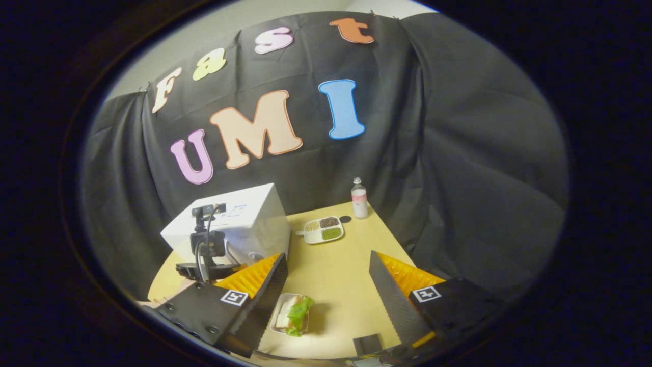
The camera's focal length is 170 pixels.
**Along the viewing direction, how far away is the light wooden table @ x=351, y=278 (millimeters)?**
Approximately 408 mm.

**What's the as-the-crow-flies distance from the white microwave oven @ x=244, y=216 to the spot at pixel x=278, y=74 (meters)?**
Somewhere around 0.635 m.

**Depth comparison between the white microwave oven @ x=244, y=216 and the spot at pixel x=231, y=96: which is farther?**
It would be the spot at pixel x=231, y=96.

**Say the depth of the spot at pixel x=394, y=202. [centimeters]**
Roughly 87.7 cm from the viewpoint.

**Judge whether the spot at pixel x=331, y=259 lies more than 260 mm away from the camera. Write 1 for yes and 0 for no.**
1

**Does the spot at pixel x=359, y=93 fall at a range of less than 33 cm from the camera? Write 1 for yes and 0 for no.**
0

